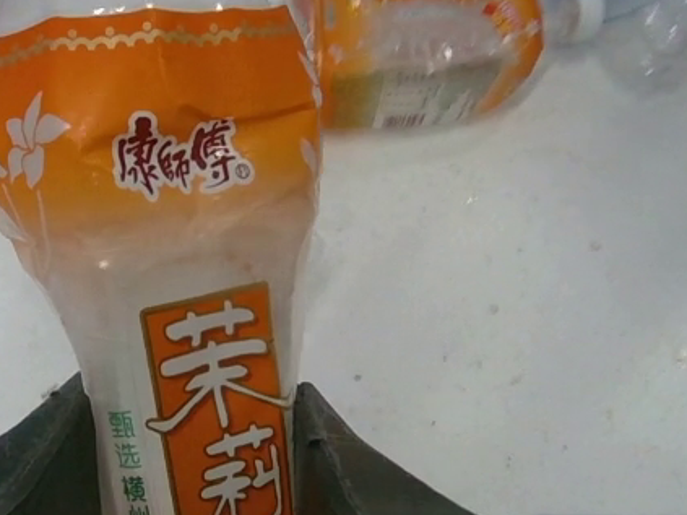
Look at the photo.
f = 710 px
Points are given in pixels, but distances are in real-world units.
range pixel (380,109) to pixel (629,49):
18.1 cm
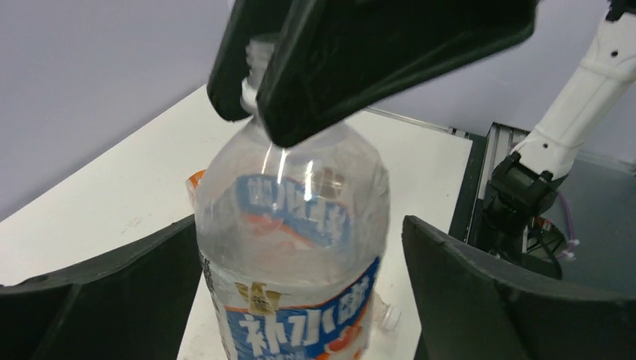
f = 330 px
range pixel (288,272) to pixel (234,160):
3.7 cm
